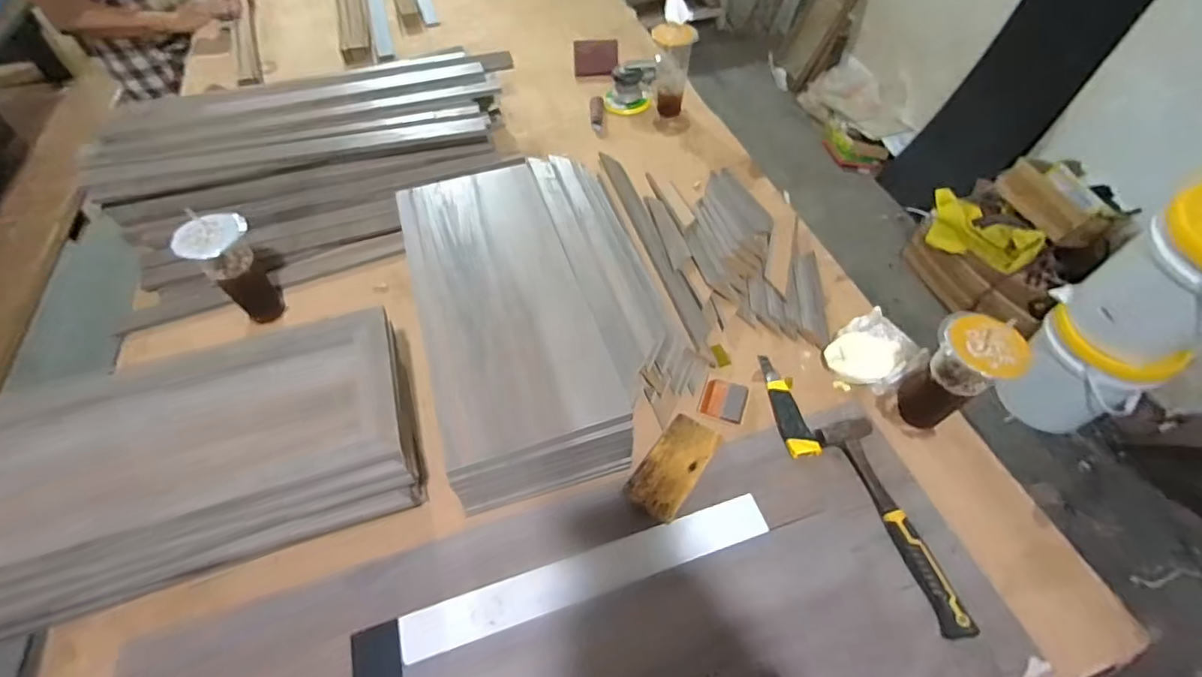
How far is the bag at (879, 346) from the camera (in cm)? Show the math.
Edge pixels: (897, 326), (841, 383)
Actual span across the view: about 12.4 cm
Span in pixels = sqrt((897 - 841)^2 + (383 - 326)^2) = 80 px
Focal length: about 530 px
Distance = focal length * actual span / span in pixels = 530 * 12.4 / 80 = 82.2 cm
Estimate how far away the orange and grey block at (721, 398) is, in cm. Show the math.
Edge pixels: (702, 395), (745, 406)
Actual span across the view: about 6.8 cm
Span in pixels = sqrt((745 - 702)^2 + (406 - 395)^2) = 44 px
Distance = focal length * actual span / span in pixels = 530 * 6.8 / 44 = 81.9 cm
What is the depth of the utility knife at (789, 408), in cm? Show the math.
Edge pixels: (758, 355), (812, 456)
Actual span across the view: about 17.0 cm
Span in pixels = sqrt((812 - 758)^2 + (456 - 355)^2) = 115 px
Distance = focal length * actual span / span in pixels = 530 * 17.0 / 115 = 78.3 cm
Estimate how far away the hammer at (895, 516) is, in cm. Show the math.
Edge pixels: (838, 422), (976, 636)
Actual span across the view: about 32.5 cm
Span in pixels = sqrt((976 - 838)^2 + (636 - 422)^2) = 255 px
Distance = focal length * actual span / span in pixels = 530 * 32.5 / 255 = 67.5 cm
